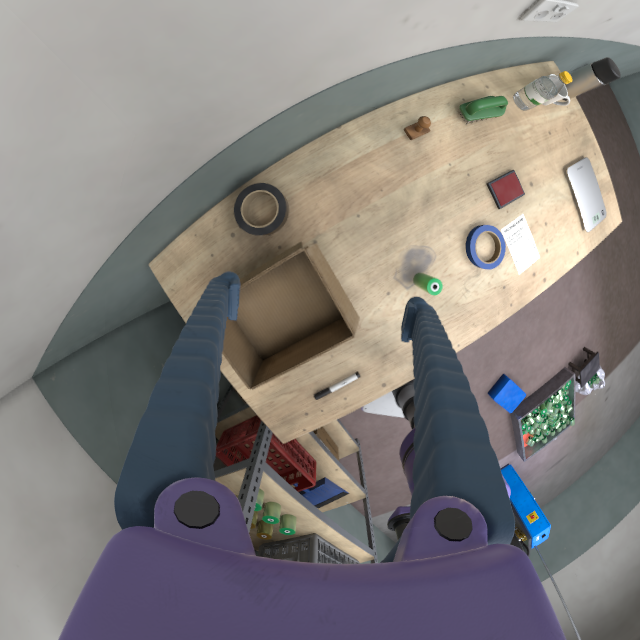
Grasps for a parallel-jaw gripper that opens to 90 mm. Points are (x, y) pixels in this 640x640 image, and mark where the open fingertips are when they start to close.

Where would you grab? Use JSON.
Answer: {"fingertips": [[228, 216], [258, 212]]}

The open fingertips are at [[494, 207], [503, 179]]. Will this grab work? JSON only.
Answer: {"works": false, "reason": "finger_hits_object"}

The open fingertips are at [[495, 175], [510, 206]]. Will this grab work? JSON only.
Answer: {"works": true}

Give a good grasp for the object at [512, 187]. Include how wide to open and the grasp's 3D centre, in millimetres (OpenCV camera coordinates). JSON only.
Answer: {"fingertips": [[499, 173], [513, 204]], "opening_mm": 90, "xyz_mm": [488, -342, 542]}

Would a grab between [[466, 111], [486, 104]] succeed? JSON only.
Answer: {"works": false, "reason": "finger_hits_object"}

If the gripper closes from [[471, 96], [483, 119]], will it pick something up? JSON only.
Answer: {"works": true}

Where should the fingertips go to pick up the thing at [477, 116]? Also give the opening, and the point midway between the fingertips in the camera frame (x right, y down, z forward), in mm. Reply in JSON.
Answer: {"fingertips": [[471, 95], [483, 120]], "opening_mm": 71, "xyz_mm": [378, -509, 440]}

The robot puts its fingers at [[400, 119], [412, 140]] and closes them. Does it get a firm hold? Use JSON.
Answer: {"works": false, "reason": "misses"}

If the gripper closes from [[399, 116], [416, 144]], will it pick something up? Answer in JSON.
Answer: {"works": false, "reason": "misses"}

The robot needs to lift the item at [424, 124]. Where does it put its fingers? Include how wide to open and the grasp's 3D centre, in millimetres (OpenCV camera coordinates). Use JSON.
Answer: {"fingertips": [[410, 113], [430, 137]], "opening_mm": 72, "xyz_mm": [224, -432, 473]}

